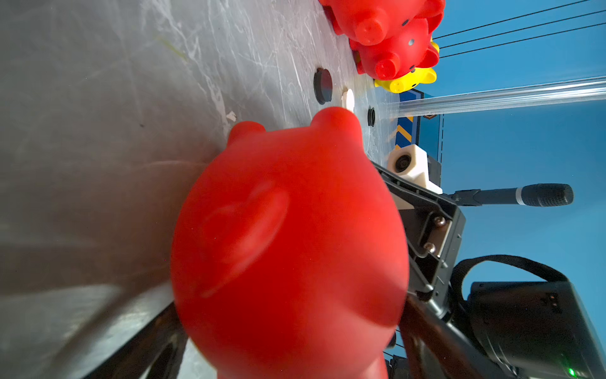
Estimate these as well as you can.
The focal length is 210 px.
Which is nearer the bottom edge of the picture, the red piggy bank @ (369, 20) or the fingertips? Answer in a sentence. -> The fingertips are nearer the bottom of the picture than the red piggy bank @ (369, 20).
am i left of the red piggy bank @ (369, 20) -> Yep
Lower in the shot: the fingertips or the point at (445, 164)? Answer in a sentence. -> The fingertips are lower in the shot.
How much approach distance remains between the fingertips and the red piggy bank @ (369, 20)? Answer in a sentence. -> The forward distance from the fingertips along the approach axis to the red piggy bank @ (369, 20) is 0.18 m.
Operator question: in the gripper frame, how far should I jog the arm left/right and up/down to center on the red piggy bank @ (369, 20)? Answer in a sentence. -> To line the gripper up with the red piggy bank @ (369, 20) in its own frame, it should move 0.07 m to the right and 0.13 m up.
